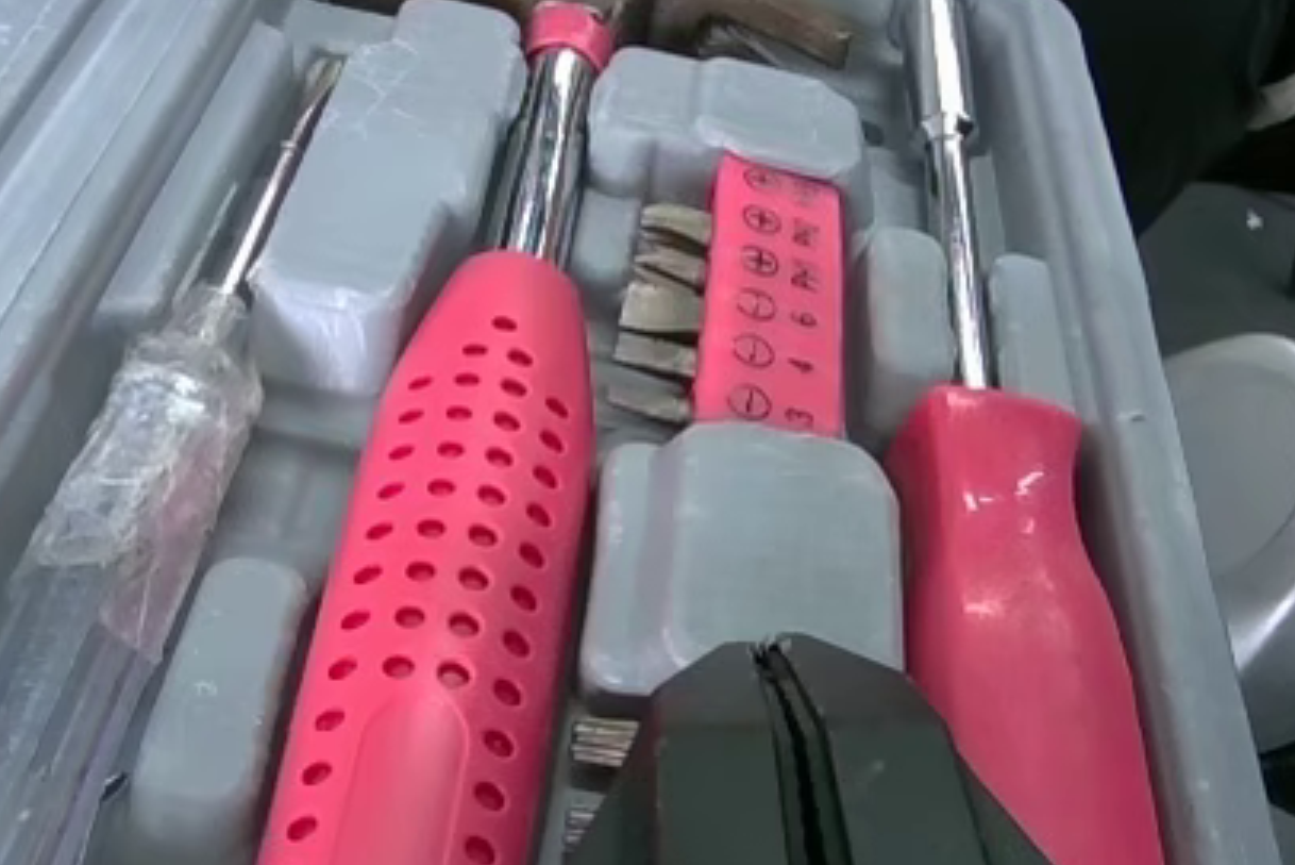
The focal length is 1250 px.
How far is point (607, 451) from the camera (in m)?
0.131
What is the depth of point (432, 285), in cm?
13.5
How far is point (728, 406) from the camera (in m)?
0.129
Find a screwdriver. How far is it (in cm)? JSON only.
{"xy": [1015, 655], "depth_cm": 11.4}
